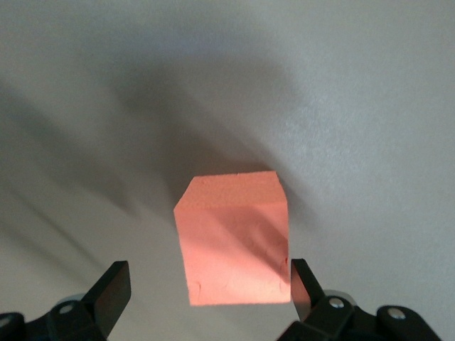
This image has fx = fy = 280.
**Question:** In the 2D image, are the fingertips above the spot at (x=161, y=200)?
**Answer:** No.

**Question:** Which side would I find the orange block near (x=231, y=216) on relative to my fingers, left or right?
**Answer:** Easy: right.

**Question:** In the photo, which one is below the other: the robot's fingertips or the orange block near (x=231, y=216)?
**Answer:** The robot's fingertips appear below the orange block near (x=231, y=216) in the photo.

